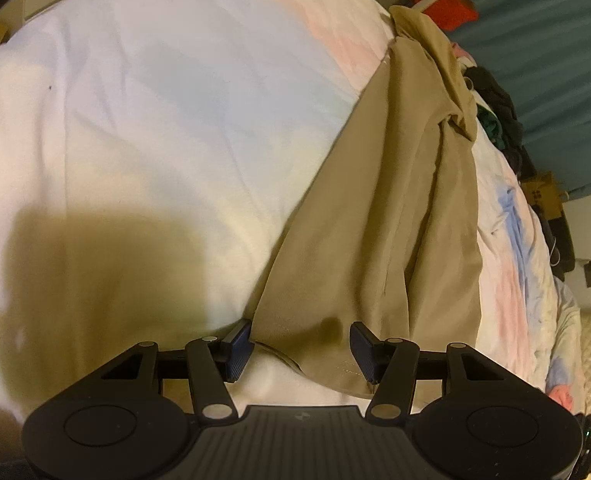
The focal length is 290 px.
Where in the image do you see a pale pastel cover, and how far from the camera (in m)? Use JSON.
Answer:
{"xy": [165, 124], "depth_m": 0.143}

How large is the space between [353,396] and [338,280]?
78 mm

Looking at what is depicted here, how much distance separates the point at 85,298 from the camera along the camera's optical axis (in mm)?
102

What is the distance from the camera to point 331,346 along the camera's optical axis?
0.528 feet

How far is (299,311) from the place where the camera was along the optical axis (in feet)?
0.525

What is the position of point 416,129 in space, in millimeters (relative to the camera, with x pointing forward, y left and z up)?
(264, -123, 116)

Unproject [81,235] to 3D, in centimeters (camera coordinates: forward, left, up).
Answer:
(10.6, 9.9, 0.4)

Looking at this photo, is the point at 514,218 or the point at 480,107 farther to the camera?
the point at 480,107

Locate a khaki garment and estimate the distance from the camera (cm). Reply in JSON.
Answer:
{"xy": [377, 241], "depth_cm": 19.8}

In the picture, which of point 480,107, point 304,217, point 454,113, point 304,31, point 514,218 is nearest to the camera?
point 304,217

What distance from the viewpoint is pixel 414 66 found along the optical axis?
1.073ft

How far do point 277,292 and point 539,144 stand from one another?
6.653 feet

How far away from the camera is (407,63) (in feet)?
1.047

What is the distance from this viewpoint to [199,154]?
5.92 inches

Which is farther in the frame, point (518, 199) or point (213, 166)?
point (518, 199)

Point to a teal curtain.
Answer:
(551, 86)

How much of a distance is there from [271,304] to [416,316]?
0.123 metres

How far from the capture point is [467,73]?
945mm

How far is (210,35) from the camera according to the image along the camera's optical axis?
17.4 centimetres

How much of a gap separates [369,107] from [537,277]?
2.340 feet
